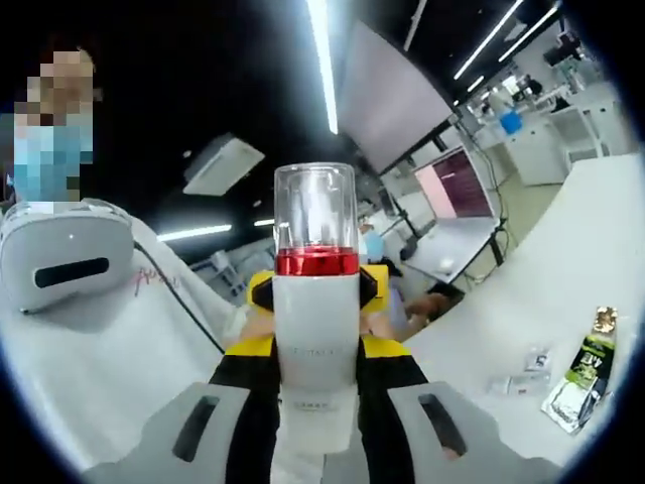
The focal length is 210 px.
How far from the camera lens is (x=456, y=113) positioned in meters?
0.305

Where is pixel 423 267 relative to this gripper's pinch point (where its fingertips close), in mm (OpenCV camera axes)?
(317, 23, 486)

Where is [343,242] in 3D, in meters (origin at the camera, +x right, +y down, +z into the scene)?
(0.010, 0.000, 0.094)

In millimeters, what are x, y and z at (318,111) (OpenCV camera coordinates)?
(-8, -1993, 2806)

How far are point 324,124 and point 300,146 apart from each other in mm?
591

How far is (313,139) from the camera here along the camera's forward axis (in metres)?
3.547

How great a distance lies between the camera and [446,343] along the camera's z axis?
421 millimetres

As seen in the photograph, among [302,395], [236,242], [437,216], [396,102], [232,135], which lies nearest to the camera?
[302,395]

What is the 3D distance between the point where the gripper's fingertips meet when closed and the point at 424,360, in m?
0.452

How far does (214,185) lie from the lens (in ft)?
8.656

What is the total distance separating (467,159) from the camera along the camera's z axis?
0.450 m

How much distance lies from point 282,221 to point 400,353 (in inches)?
3.21

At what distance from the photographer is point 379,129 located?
0.641 m

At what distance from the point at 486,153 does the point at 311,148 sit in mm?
3180

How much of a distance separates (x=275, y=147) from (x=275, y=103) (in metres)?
0.997

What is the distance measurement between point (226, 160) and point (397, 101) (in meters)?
2.424

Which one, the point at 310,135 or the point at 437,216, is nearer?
the point at 437,216

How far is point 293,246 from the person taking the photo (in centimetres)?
9.3

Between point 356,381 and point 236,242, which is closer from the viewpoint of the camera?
point 356,381

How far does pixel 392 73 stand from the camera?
37.1cm

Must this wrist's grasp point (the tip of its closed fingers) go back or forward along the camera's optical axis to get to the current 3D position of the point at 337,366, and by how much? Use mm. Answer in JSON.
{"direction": "back", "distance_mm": 41}

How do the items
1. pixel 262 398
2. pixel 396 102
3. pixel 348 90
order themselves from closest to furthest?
pixel 262 398, pixel 396 102, pixel 348 90

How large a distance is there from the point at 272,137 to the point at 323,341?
322.4 cm

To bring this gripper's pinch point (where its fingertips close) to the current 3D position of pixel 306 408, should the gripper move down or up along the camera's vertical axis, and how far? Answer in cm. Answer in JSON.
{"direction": "down", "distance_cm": 2.8}

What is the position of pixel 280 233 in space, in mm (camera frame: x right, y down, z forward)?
(-18, -4, 98)

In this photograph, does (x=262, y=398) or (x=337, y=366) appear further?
(x=337, y=366)

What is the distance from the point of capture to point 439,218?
766 mm
